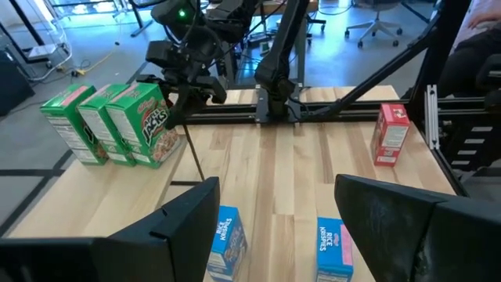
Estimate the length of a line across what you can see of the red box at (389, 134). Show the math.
True size ≈ 13.5 cm
Edge pixels: (381, 165), (398, 104)
Apparent size = √((398 - 381)² + (165 - 104)²) = 63 px
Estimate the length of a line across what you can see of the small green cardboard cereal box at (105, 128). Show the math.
True size ≈ 11.0 cm
Edge pixels: (102, 87), (108, 156)
Apparent size = √((108 - 102)² + (156 - 87)²) = 69 px
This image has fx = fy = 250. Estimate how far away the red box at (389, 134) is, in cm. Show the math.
Depth = focal length · true size / apparent size = 250 · 13.5 / 63 = 53.6 cm
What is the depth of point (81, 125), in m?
0.39
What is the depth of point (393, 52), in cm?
291.9
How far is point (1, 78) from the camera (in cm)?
262.0
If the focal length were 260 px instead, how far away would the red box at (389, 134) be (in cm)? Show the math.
Depth = focal length · true size / apparent size = 260 · 13.5 / 63 = 55.7 cm
